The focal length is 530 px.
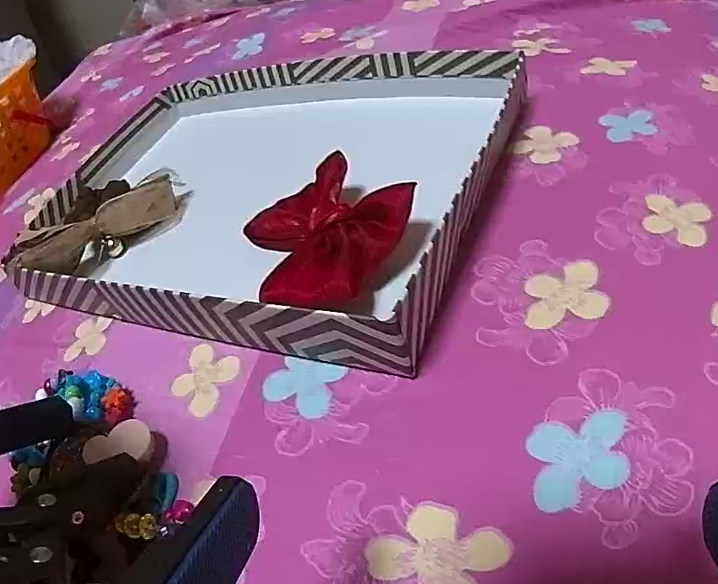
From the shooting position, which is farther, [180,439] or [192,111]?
[192,111]

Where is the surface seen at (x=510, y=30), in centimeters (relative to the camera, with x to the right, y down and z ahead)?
(12.5, -23.9, 42.6)

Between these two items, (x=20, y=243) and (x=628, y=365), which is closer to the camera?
(x=628, y=365)

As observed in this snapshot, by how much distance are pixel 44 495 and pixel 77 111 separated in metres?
0.666

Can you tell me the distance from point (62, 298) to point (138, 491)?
173mm

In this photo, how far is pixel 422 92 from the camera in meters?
0.355

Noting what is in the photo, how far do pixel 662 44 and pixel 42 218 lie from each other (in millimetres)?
514

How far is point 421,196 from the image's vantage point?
280 millimetres

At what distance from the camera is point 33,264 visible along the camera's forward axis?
1.013 ft

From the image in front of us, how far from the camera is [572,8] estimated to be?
1.404 ft

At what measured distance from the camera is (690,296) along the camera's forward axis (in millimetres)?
191

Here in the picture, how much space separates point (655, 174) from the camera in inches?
9.78

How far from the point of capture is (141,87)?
1.966ft

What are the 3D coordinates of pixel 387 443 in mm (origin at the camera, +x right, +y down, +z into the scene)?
(10, 55, 190)

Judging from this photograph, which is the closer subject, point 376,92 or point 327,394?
point 327,394

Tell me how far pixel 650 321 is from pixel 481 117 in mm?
184

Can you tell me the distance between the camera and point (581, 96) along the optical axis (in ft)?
1.055
